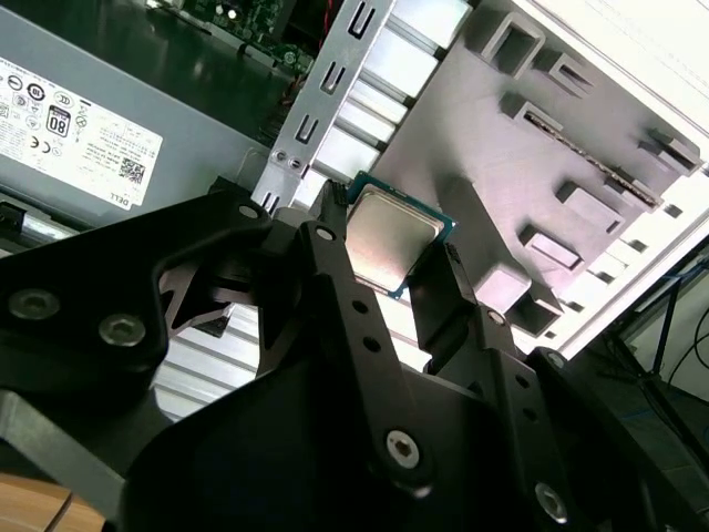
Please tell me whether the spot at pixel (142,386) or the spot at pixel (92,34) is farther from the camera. Ranking the spot at pixel (142,386) and the spot at pixel (92,34) by depth, the farther comes out as the spot at pixel (92,34).
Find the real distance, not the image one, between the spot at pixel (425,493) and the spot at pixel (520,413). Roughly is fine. The spot at pixel (425,493) and the spot at pixel (520,413) are 3 cm apart.
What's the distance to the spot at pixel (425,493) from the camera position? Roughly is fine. Measured from the camera, the spot at pixel (425,493) is 6 cm away.
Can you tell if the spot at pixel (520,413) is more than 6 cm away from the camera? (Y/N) Y
